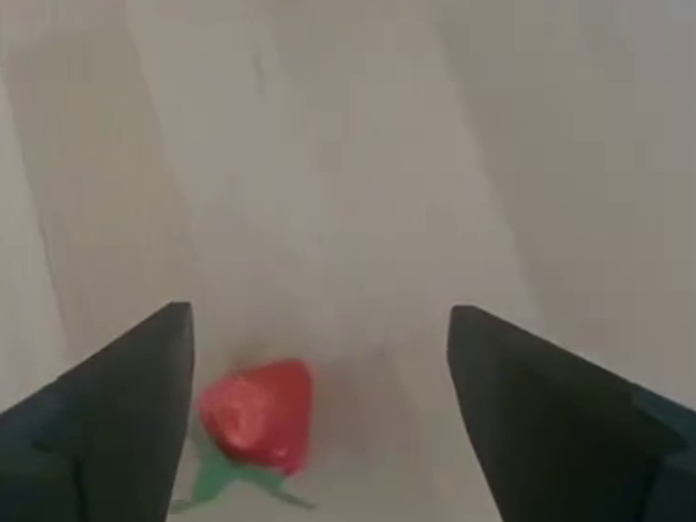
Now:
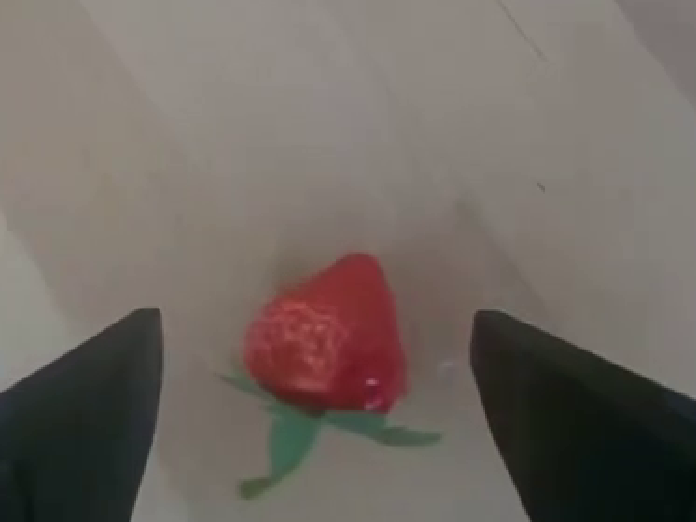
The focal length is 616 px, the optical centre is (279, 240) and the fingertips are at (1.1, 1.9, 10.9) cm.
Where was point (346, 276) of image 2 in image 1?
[284, 373]
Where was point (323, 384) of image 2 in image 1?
[249, 444]
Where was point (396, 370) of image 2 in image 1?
[300, 449]
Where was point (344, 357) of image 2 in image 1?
[268, 429]
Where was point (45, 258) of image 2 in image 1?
[63, 285]
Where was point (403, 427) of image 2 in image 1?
[292, 494]
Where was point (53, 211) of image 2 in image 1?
[80, 252]
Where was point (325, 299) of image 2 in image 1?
[267, 384]
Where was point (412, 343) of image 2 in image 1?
[316, 435]
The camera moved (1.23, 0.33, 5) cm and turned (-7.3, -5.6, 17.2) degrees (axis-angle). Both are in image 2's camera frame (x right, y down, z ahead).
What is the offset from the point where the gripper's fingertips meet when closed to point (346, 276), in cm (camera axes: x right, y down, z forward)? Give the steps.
Same point in image 1: (284, 373)
Lens distortion: small
Corrected for the turn = (284, 373) rotated by (7.3, 5.6, -17.2) degrees = (370, 278)
Disparity in x = 370 - 346 = 24 px
Pixels from centre = 370 - 279 = 91 px
Depth = (focal length · move right - pixels from centre · move ahead) / disparity = (616 · 1.23 - 91 · 5) / 24 = (757.68 - 455) / 24 = 302.68 / 24 = 12.6 cm
Right of the camera = (x - centre x) · depth / focal length = (346 - 279) · 12.6 / 616 = 1.4 cm
Down from the camera = (y - centre y) · depth / focal length = (276 - 240) · 12.6 / 616 = 0.7 cm
Offset = (right, down, depth) - fingertips = (1.4, 0.7, 12.6) - (1.1, 1.9, 10.9) = (0.3, -1.2, 1.7) cm
Between the fingers? no
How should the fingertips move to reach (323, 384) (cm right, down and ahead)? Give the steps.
Same point in image 1: (249, 444)
Lens distortion: small
Corrected for the turn = (249, 444) rotated by (7.3, 5.6, -17.2) degrees = (357, 353)
Disparity in x = 357 - 323 = 34 px
Pixels from centre = 357 - 279 = 78 px
Depth = (focal length · move right - pixels from centre · move ahead) / disparity = (616 · 1.23 - 78 · 5) / 34 = (757.68 - 390) / 34 = 367.68 / 34 = 10.8 cm
Right of the camera = (x - centre x) · depth / focal length = (323 - 279) · 10.8 / 616 = 0.8 cm
Down from the camera = (y - centre y) · depth / focal length = (384 - 240) · 10.8 / 616 = 2.5 cm
Offset = (right, down, depth) - fingertips = (0.8, 2.5, 10.8) - (1.1, 1.9, 10.9) = (-0.3, 0.6, -0.1) cm
Between the fingers? yes
